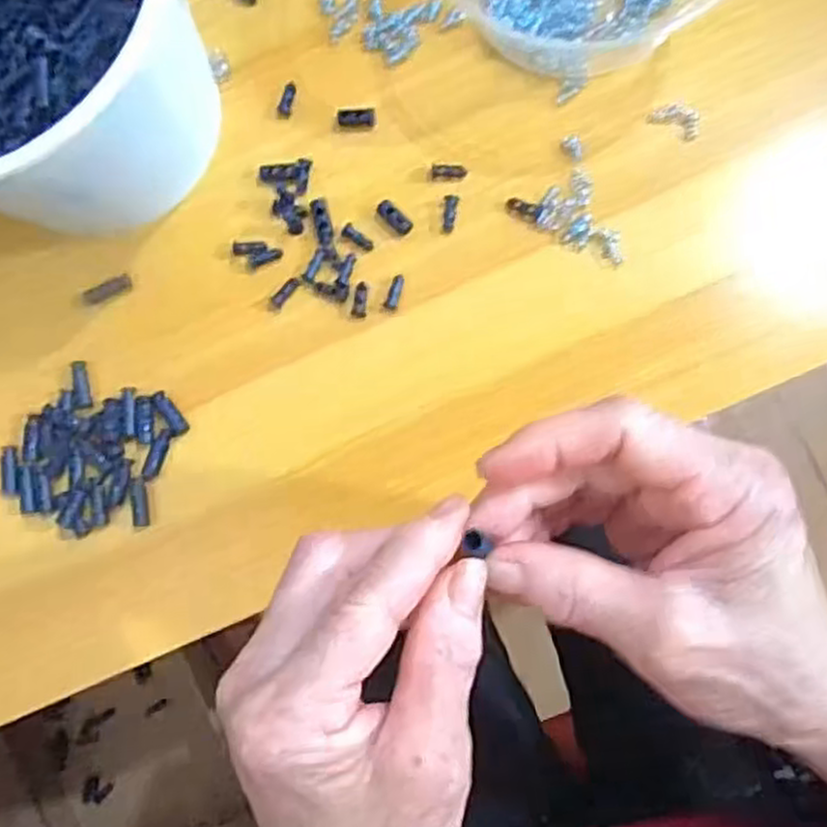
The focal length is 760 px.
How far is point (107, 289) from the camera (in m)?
0.372
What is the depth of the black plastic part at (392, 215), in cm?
35.8
